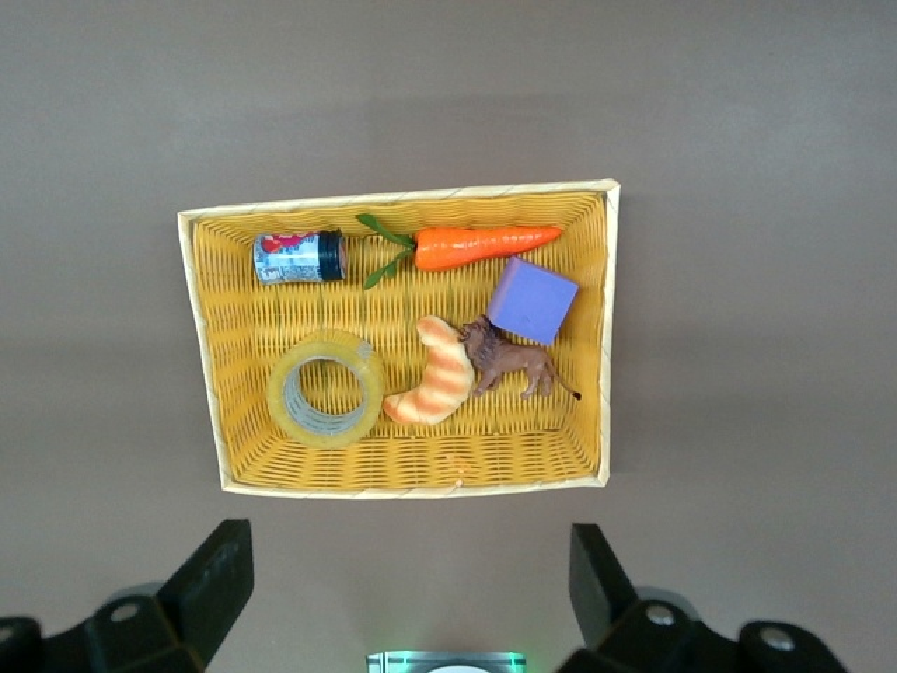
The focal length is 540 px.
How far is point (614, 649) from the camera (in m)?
0.094
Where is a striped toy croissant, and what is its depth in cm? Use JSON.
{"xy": [446, 382], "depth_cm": 54.5}
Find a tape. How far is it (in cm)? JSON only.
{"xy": [306, 424], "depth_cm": 54.5}
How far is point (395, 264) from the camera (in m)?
0.543
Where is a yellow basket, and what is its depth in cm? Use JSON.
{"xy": [506, 442], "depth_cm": 57.8}
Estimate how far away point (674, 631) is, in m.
0.100
